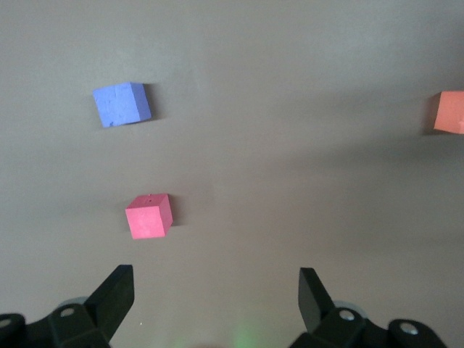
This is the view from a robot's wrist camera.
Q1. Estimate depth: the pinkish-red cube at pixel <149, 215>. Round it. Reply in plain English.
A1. 48 cm.

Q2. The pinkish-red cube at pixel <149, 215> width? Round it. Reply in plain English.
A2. I'd say 8 cm.

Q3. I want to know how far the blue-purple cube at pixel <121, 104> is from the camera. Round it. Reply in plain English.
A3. That's 43 cm.

